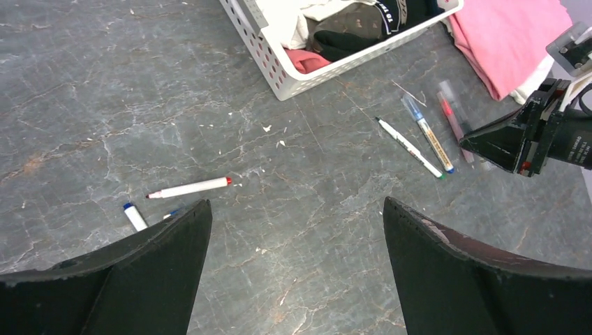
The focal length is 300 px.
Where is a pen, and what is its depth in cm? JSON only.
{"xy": [395, 134], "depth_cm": 42.1}
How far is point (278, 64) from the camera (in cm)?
32.2
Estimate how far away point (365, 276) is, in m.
0.374
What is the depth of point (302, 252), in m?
0.352
